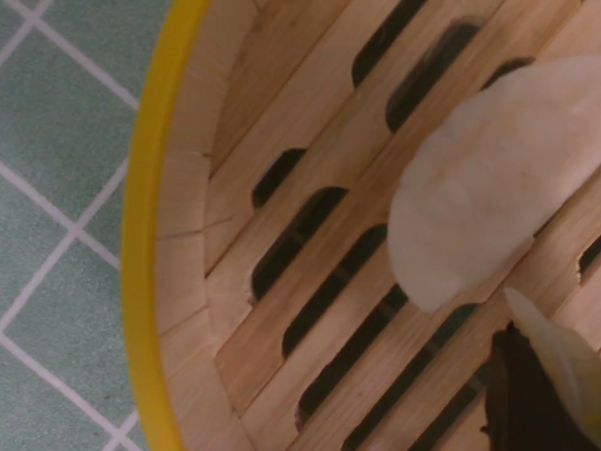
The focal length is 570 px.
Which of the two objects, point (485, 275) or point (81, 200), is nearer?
point (485, 275)

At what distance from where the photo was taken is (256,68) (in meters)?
0.14

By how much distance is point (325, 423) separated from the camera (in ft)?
0.47

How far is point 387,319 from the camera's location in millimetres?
141

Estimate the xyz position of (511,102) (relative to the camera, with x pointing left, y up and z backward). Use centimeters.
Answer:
(-4.9, 2.9, -12.9)

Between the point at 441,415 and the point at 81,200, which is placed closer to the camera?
the point at 441,415

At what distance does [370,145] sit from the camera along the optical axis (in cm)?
14.1

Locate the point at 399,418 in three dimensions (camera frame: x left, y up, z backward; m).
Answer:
(-0.025, -0.049, -0.141)

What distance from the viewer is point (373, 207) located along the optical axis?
14.0 centimetres

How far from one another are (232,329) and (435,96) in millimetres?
77

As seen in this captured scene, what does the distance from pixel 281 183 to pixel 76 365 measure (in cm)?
9.1

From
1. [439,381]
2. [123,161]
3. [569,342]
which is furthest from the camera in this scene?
[123,161]

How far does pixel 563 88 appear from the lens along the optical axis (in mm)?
128

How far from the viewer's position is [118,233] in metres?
0.18

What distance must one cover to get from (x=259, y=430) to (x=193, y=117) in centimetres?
7.9

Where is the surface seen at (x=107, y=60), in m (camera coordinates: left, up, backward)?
(0.058, 0.050, -0.178)

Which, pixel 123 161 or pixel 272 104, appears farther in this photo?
pixel 123 161

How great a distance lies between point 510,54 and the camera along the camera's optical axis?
0.445 feet

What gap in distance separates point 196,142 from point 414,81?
55mm

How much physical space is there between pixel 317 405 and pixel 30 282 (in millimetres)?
99

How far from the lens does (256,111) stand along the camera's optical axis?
0.14 m

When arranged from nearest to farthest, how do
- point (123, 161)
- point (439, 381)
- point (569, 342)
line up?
1. point (569, 342)
2. point (439, 381)
3. point (123, 161)
